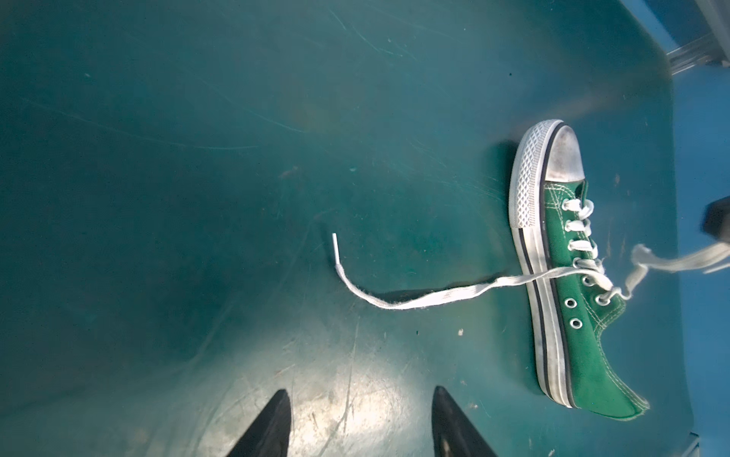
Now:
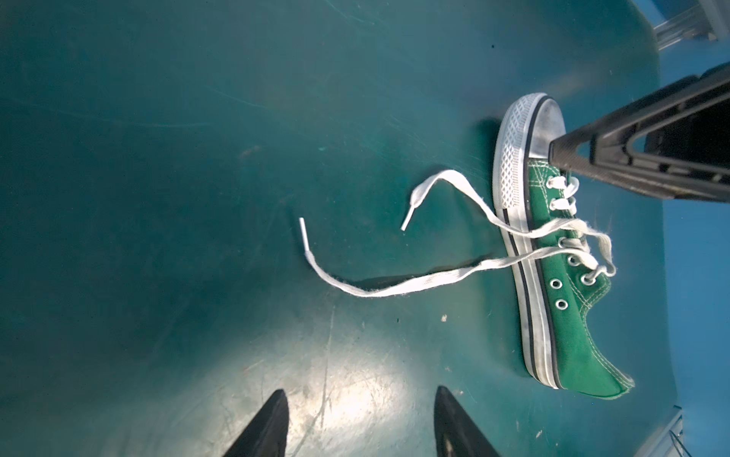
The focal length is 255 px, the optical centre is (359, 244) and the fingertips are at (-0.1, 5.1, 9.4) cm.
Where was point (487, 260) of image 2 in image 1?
[503, 277]
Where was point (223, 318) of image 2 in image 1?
[260, 323]
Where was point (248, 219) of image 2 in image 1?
[286, 233]
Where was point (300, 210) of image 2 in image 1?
[332, 226]
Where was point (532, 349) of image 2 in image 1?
[545, 366]
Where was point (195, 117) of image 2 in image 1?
[243, 141]
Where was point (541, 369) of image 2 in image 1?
[555, 387]
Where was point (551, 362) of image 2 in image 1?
[565, 380]
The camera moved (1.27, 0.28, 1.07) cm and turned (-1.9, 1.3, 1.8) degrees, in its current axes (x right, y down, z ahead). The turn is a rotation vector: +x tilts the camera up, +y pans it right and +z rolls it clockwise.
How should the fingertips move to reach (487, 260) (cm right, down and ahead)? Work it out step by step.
Match in image 1: (503, 277)
Lens distortion: small
Corrected for the turn = (503, 277) rotated by (1.9, -1.3, -1.8) degrees = (496, 264)
Disparity in x = 496 - 487 = 9 px, too small to triangulate
Depth ≈ 22.0 cm
Right of the camera ≈ 11.1 cm
Down from the camera ≈ 1.2 cm
Offset = (right, down, depth) - fingertips = (11.1, 1.2, 22.0) - (-0.1, 5.1, 9.4) = (11.2, -3.9, 12.6) cm
Between the fingers? no
